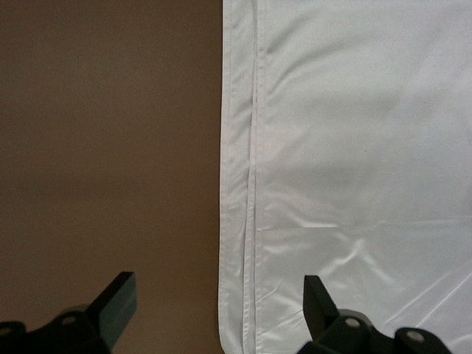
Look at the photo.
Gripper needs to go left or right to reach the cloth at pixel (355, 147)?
right
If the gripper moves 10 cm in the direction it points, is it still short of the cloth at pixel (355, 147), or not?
Yep
